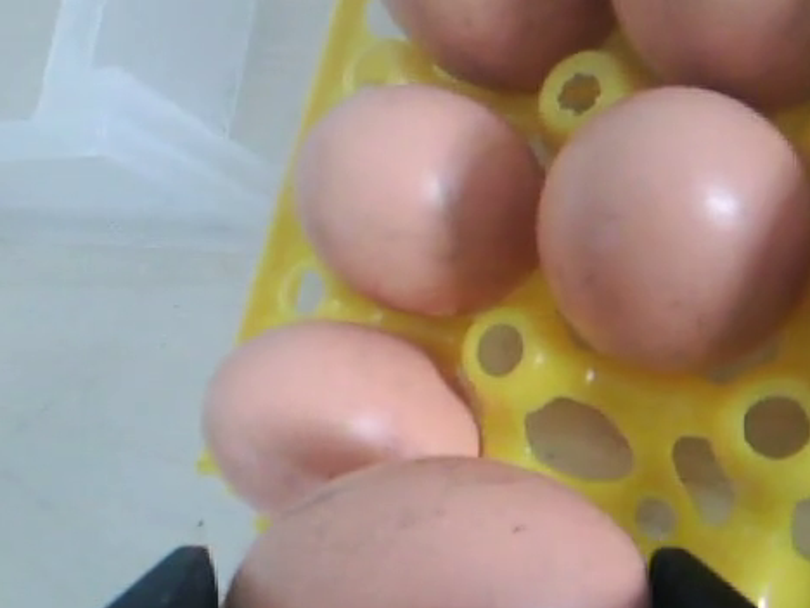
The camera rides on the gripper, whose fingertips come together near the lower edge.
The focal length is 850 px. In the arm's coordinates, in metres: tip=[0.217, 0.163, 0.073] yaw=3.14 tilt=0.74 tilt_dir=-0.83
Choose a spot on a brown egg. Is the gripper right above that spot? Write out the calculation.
Brown egg: pixel (437, 591)
Going straight down, the gripper lands at: (433, 607)
Offset right in the picture ≈ 0.013 m
Offset up in the picture ≈ 0.004 m
Picture right, in the arm's axes = (cos(yaw), sin(yaw)) = (cos(3.14), sin(3.14)) = (-1.000, 0.002)
Picture up, in the arm's axes = (-sin(yaw), cos(yaw)) = (-0.002, -1.000)
Move = offset right × picture right + offset up × picture up = 0.013 × (-1.000, 0.002) + 0.004 × (-0.002, -1.000) = (-0.013, -0.004) m
Target = tip + move = (0.217, 0.163) + (-0.013, -0.004) = (0.204, 0.159) m
Distance to move = √((-0.013)² + (-0.004)²) = 0.014 m
Lined up (within 0.02 m)? 0.014 < 0.02, so yes
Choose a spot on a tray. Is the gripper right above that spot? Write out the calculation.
Tray: pixel (665, 435)
Going straight down, the gripper lands at: (433, 607)
Offset right in the picture ≈ 0.024 m
Offset up in the picture ≈ 0.026 m
Picture right, in the arm's axes = (cos(yaw), sin(yaw)) = (cos(3.14), sin(3.14)) = (-1.000, 0.002)
Picture up, in the arm's axes = (-sin(yaw), cos(yaw)) = (-0.002, -1.000)
Move = offset right × picture right + offset up × picture up = 0.024 × (-1.000, 0.002) + 0.026 × (-0.002, -1.000) = (-0.024, -0.026) m
Target = tip + move = (0.217, 0.163) + (-0.024, -0.026) = (0.193, 0.137) m
Distance to move = √((-0.024)² + (-0.026)²) = 0.035 m
Lined up (within 0.02 m)? 0.035 ≥ 0.02, so no
